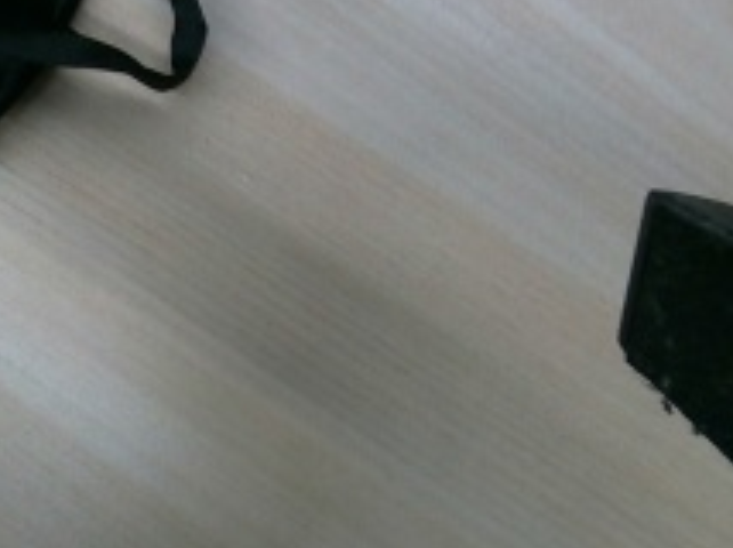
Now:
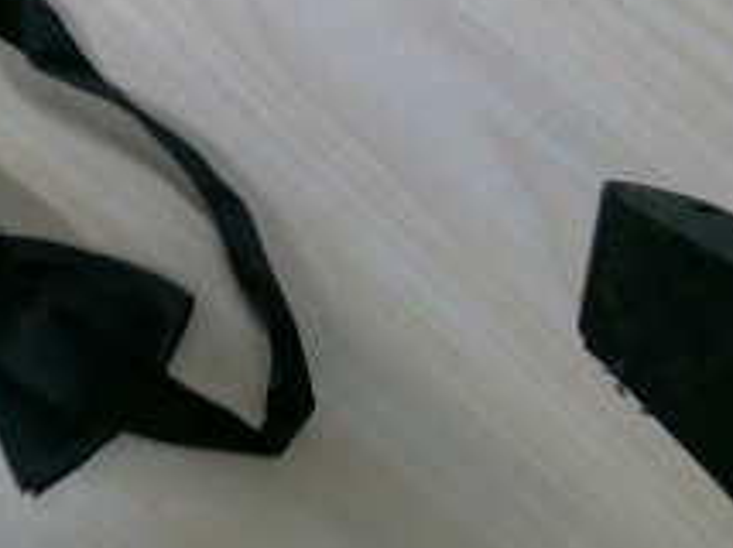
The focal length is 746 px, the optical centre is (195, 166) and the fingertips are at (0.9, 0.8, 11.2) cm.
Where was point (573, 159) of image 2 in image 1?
out of view
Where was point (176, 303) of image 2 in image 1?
out of view
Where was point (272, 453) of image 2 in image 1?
[167, 87]
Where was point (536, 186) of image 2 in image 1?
out of view
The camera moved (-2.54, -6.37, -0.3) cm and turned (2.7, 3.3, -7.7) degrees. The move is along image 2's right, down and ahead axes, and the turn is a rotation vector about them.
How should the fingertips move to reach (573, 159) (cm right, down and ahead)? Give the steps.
Match in image 1: out of view, so can't triangulate
Depth ≈ 16.4 cm
Right of the camera = (x − centre x) × depth ÷ focal length = (573 − 195) × 16.4 ÷ 746 = 8.3 cm
Down from the camera = (y − centre y) × depth ÷ focal length = (159 − 166) × 16.4 ÷ 746 = -0.2 cm
Offset = (right, down, depth) − fingertips = (8.3, -0.2, 16.4) − (0.9, 0.8, 11.2) = (7.4, -1.0, 5.2) cm
Would the fingertips close on that exact spot? no
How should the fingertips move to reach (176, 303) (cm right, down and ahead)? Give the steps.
Match in image 1: out of view, so can't triangulate
Depth ≈ 14.7 cm
Right of the camera = (x − centre x) × depth ÷ focal length = (176 − 195) × 14.7 ÷ 746 = -0.4 cm
Down from the camera = (y − centre y) × depth ÷ focal length = (303 − 166) × 14.7 ÷ 746 = 2.7 cm
Offset = (right, down, depth) − fingertips = (-0.4, 2.7, 14.7) − (0.9, 0.8, 11.2) = (-1.3, 1.9, 3.5) cm
Would the fingertips close on that exact spot? no
